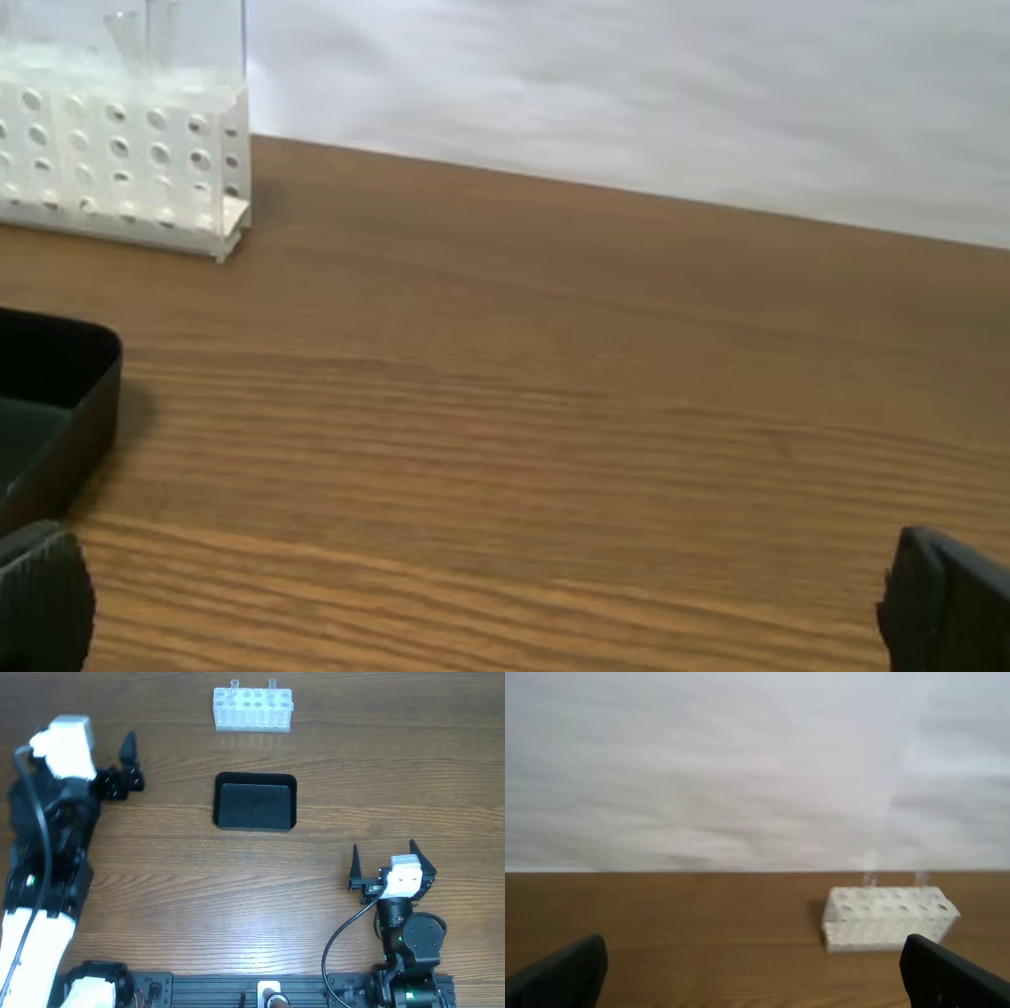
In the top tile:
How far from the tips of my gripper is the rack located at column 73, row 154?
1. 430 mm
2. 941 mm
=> 1
